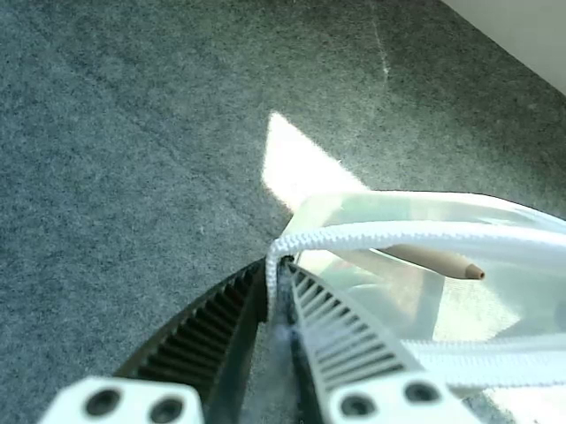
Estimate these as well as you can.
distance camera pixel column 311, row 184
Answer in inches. Pixel column 311, row 184 sits about 12.4 in away.
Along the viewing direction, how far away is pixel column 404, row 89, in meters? Roughly 0.352 m.
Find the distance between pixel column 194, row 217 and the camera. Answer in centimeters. About 29.3 cm.
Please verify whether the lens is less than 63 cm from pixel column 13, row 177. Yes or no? Yes.
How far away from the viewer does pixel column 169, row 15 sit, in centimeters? I'd say 34.2 cm.
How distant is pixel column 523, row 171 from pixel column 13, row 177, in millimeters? The distance is about 401 mm.
